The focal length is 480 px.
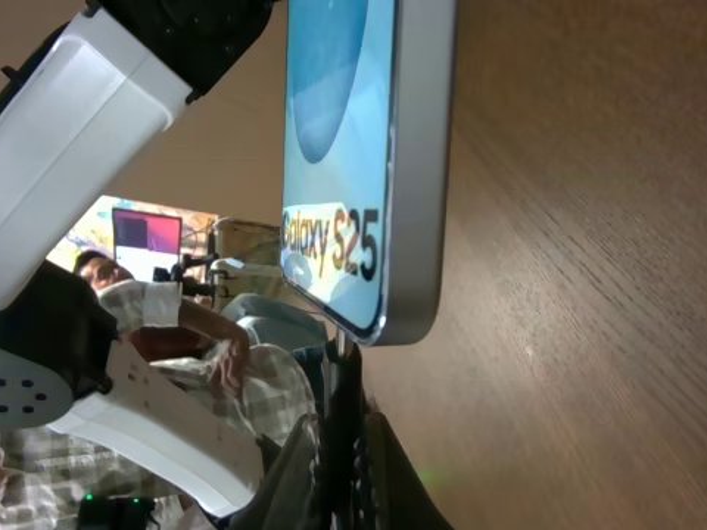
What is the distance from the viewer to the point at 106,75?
0.686 feet

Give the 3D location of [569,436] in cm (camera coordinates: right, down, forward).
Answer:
(13.2, 10.5, 29.3)

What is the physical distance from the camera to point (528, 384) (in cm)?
33.1

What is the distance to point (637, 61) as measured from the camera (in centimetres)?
27.7

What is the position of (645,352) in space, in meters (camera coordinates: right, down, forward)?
(0.155, 0.046, 0.253)

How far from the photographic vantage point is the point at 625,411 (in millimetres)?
261

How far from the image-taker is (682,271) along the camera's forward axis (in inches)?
9.44

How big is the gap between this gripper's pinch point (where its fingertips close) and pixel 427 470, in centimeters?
37.9

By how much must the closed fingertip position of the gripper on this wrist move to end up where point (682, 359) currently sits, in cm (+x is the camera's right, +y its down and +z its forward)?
(16.3, 1.2, 14.0)

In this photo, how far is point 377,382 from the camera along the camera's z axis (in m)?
0.552

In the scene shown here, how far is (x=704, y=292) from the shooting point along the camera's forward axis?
0.229 m

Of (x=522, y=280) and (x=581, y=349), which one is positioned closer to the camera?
(x=581, y=349)

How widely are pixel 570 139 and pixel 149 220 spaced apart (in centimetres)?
263.2

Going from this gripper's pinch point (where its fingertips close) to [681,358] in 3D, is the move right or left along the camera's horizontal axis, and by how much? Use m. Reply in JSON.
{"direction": "right", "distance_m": 0.163}

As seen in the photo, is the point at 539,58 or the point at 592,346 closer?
the point at 592,346

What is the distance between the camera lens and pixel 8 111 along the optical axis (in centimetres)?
21.4

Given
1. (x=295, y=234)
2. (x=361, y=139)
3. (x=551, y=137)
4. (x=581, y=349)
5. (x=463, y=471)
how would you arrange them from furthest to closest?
(x=463, y=471) → (x=551, y=137) → (x=581, y=349) → (x=295, y=234) → (x=361, y=139)

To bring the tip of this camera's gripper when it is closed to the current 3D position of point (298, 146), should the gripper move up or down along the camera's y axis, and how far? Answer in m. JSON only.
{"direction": "up", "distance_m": 0.060}

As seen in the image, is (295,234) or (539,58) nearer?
(295,234)

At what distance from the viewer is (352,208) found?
66mm

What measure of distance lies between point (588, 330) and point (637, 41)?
6.77 inches

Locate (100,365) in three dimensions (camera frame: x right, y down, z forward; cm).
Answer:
(-17.4, 6.9, 32.5)

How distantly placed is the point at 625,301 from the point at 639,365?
3.6 centimetres

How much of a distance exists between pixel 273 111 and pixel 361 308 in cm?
76.2

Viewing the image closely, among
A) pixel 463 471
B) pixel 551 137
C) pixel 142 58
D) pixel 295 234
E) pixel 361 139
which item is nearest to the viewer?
pixel 361 139

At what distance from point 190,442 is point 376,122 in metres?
0.384

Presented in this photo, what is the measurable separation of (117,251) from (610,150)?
2.696m
